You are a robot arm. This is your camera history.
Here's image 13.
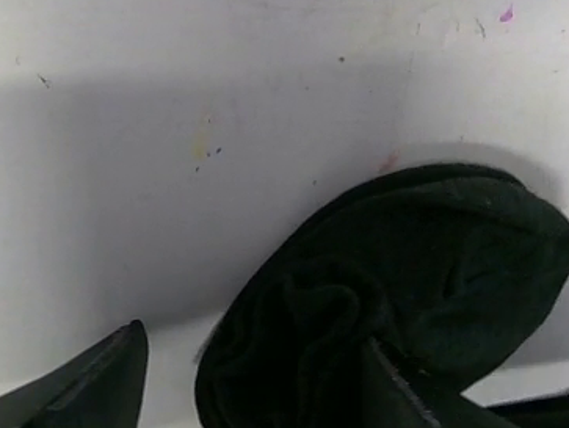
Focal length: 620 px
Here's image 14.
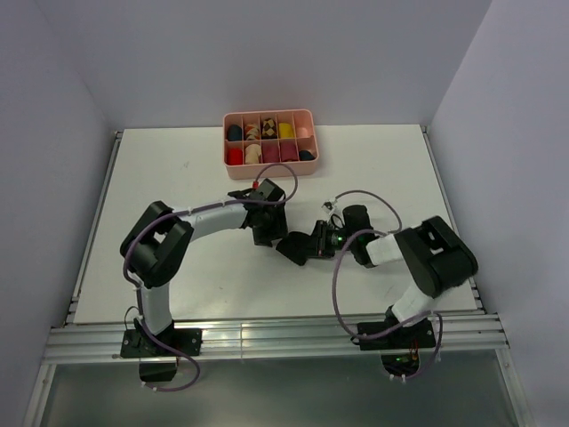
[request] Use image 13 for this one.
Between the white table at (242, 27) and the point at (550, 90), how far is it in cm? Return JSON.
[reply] {"value_cm": 8.4}
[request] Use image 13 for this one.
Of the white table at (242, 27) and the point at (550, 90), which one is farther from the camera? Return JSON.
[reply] {"value": "point at (550, 90)"}
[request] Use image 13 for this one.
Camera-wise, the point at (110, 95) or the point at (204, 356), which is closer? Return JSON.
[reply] {"value": "point at (110, 95)"}
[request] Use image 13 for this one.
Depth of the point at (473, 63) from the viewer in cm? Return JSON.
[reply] {"value_cm": 14.7}
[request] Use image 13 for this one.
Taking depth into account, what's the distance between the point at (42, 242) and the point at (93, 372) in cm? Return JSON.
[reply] {"value_cm": 3.4}
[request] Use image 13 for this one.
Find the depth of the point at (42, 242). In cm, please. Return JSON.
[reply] {"value_cm": 13.0}
